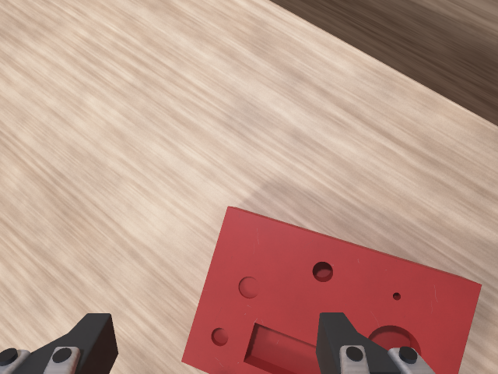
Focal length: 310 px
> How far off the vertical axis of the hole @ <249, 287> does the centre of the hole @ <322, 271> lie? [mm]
58
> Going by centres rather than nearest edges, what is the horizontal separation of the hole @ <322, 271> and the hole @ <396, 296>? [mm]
53
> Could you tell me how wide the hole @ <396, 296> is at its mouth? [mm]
5
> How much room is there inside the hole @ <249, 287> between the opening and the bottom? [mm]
3
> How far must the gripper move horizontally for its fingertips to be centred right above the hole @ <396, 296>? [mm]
95
